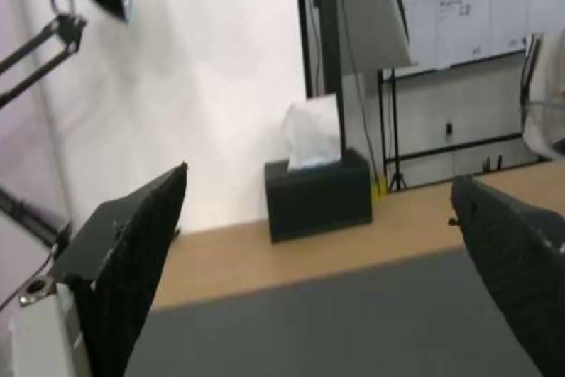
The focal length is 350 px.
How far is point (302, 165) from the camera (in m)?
0.69
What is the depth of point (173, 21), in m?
0.70
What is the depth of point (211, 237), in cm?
74.6
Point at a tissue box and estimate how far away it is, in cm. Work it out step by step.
Location: (328, 197)
Endpoints: (268, 203), (370, 185)
Apparent size = sqrt((370 - 268)**2 + (203 - 185)**2) = 104 px
True size ~ 19.6 cm
Distance = focal length * true size / apparent size = 350 * 19.6 / 104 = 66.0 cm
